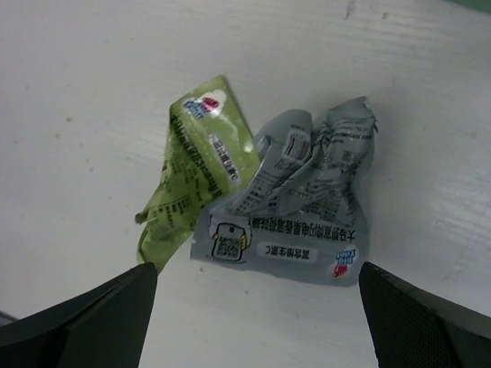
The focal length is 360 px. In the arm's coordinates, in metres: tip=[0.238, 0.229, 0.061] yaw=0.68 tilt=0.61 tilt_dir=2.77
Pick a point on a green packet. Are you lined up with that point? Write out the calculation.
Green packet: at (212, 160)
Spot straight below the gripper: (278, 235)
Error right in the picture ≈ -0.038 m
Error up in the picture ≈ 0.034 m
Picture right, in the arm's axes = (cos(yaw), sin(yaw)) = (cos(0.68), sin(0.68)) = (0.778, 0.629)
Picture up, in the arm's axes = (-sin(yaw), cos(yaw)) = (-0.629, 0.778)
Move = error right × picture right + error up × picture up = -0.038 × (0.778, 0.629) + 0.034 × (-0.629, 0.778) = (-0.051, 0.003) m
Target = tip + move = (0.238, 0.229) + (-0.051, 0.003) = (0.187, 0.232) m
Length of the move = √((-0.051)² + 0.003²) = 0.051 m
Lined up (within 0.02 m)? 0.051 ≥ 0.02, so no
